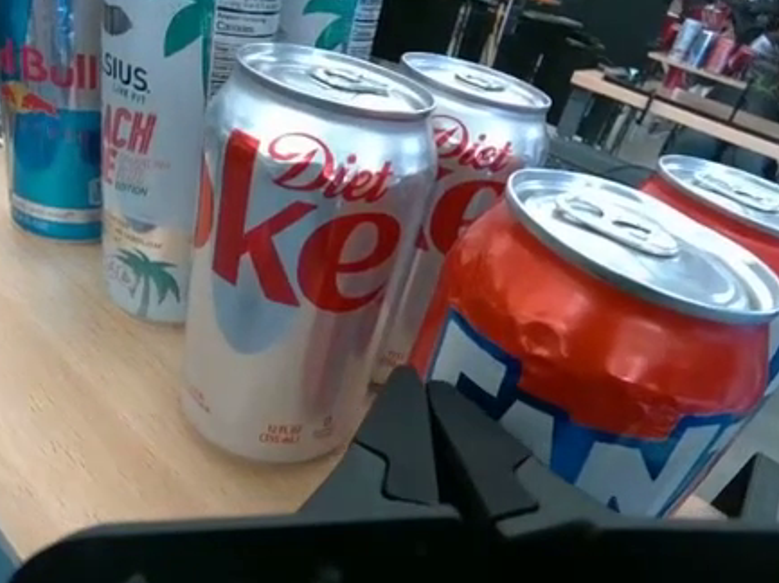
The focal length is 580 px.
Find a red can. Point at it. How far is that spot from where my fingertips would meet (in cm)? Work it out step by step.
Where the fingertips would meet: pixel (434, 406), depth: about 10.9 cm
Red can: pixel (628, 348), depth: about 8.9 cm
Ahead = object depth - fingertip depth = 8.9 - 10.9 = -2.0 cm
Right of the fingertips: about 2.8 cm
Down from the fingertips: about -1.2 cm
Distance = sqrt(ahead^2 + right^2 + down^2) = sqrt((-2.0)^2 + 2.8^2 + (-1.2)^2) = 3.6 cm
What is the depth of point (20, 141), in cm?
24.6
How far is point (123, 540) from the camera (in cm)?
3.5
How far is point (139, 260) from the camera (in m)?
0.22
